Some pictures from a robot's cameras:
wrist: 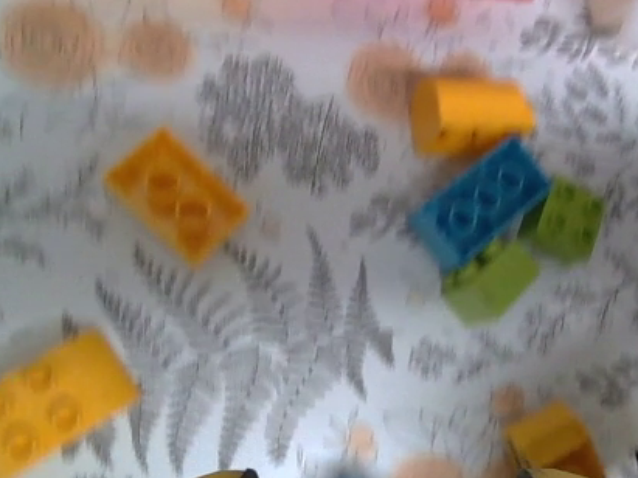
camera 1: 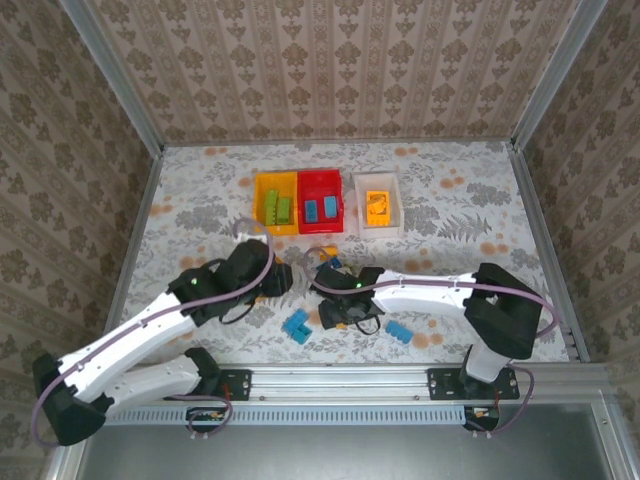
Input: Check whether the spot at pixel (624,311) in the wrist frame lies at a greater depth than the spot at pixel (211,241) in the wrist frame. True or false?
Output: true
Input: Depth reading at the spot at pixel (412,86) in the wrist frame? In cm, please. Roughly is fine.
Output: 30 centimeters
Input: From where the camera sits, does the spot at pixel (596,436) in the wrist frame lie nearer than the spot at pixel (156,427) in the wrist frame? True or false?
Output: false
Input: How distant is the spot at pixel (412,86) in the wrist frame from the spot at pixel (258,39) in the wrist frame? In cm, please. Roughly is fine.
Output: 8 centimeters
